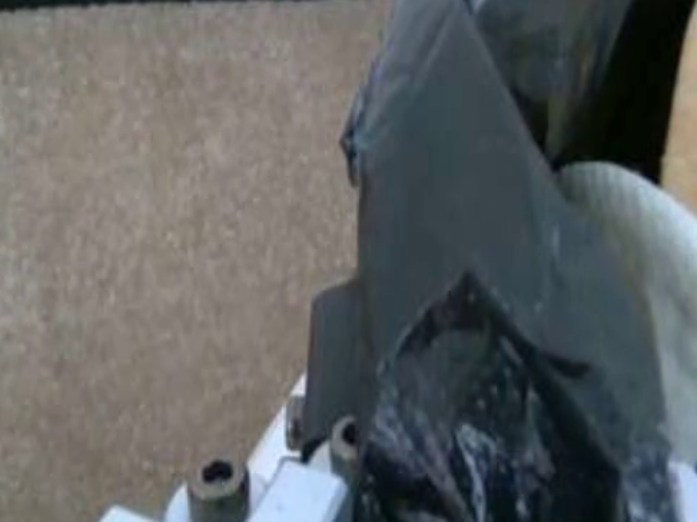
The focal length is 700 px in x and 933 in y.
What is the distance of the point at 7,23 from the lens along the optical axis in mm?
478

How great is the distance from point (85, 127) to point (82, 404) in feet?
0.479

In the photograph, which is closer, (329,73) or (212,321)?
(212,321)

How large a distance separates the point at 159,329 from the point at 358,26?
273 millimetres

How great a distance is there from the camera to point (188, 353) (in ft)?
1.468

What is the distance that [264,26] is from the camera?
56.2 cm

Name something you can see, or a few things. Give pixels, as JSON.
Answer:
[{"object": "black bag", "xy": [515, 365]}]

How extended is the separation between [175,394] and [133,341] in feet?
0.118

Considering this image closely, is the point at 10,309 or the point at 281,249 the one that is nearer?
the point at 10,309

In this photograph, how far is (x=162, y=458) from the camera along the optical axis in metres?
0.419

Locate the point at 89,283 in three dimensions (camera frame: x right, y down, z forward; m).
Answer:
(-0.163, 0.011, 0.439)

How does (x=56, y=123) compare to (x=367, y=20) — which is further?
(x=367, y=20)

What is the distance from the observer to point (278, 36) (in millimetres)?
563

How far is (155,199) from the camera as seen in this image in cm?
47.6

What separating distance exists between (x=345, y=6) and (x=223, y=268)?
0.225m

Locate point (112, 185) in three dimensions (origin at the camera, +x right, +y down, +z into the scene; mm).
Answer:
(-157, -38, 467)

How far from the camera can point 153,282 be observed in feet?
1.492

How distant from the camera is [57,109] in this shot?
47.1 cm
